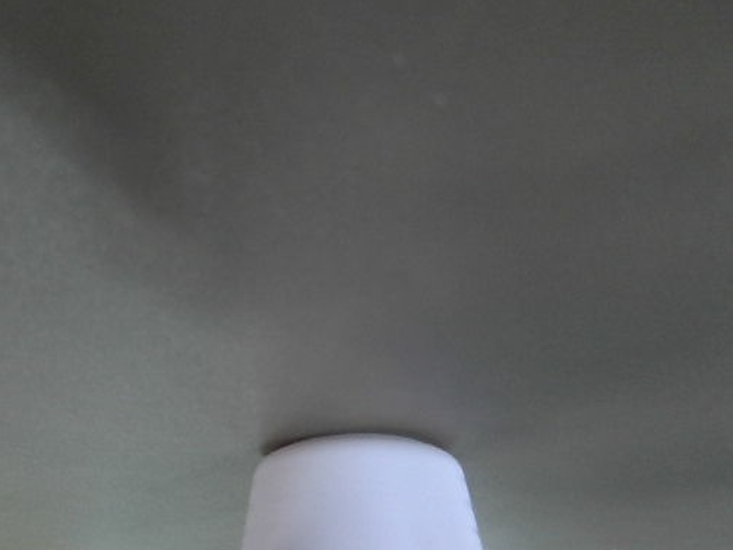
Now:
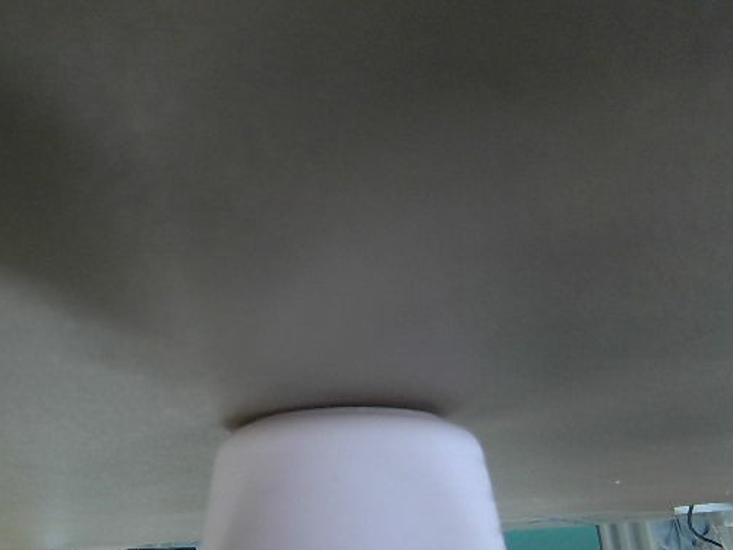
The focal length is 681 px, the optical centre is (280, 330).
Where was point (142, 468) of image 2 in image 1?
[188, 500]
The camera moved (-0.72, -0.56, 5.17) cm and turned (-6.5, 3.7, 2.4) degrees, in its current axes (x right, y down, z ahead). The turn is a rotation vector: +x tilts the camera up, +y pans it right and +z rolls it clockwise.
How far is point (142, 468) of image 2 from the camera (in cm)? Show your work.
Same point in image 1: (188, 500)
Lens distortion: small
Corrected for the turn = (188, 500) rotated by (6.5, -3.7, -2.4) degrees = (151, 426)
Parallax in y = 426 - 468 = -42 px
Pixels from centre = 426 - 330 = 96 px
Depth = (focal length * move down - pixels from centre * move ahead) / parallax = (681 * (-0.56) - 96 * 5.17) / (-42) = (-381.36 - 496.32) / (-42) = -877.68 / (-42) = 20.9 cm
